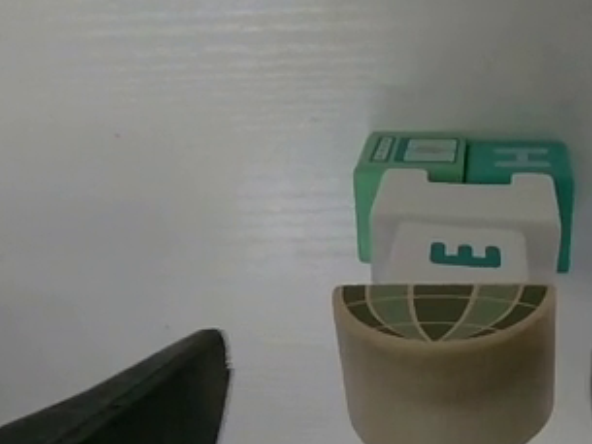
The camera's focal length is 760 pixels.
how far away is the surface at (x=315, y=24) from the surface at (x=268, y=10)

0.5 inches

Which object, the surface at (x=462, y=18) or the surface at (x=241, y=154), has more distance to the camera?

the surface at (x=241, y=154)

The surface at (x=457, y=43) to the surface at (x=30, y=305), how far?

6.9 inches

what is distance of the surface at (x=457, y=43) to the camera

8.4 inches

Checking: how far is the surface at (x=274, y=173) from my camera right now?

9.6 inches

